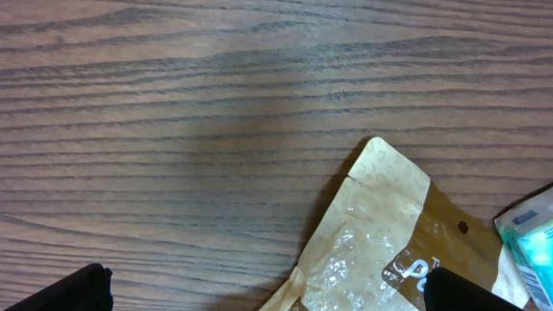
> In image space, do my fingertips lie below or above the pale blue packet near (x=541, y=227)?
In the frame, the fingertips are below the pale blue packet near (x=541, y=227).
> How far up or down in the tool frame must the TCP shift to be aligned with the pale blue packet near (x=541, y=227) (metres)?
The gripper's vertical error to the pale blue packet near (x=541, y=227), expressed in its own frame, is 0.026 m down.
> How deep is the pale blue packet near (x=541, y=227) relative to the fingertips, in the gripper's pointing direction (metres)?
0.066 m.
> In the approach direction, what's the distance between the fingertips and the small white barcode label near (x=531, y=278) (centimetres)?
Approximately 6.6 cm.
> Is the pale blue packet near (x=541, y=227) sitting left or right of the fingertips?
It's right for the pale blue packet near (x=541, y=227).
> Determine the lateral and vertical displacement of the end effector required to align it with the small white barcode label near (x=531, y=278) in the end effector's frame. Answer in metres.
Go 0.148 m to the right and 0.062 m down.
